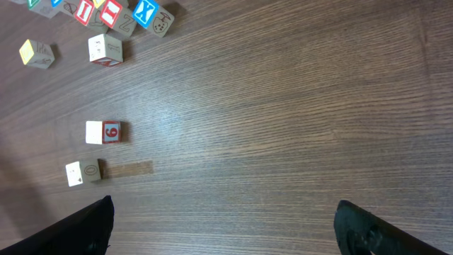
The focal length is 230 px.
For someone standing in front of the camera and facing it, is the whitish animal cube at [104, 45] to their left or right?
Right.
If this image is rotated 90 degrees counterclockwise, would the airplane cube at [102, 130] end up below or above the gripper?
Below.
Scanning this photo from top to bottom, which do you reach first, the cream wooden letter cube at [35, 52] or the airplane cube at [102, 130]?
The cream wooden letter cube.
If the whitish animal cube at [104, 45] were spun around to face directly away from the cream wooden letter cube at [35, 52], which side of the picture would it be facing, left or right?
Right.
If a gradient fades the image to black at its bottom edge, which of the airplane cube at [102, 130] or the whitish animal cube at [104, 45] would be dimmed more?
The airplane cube.
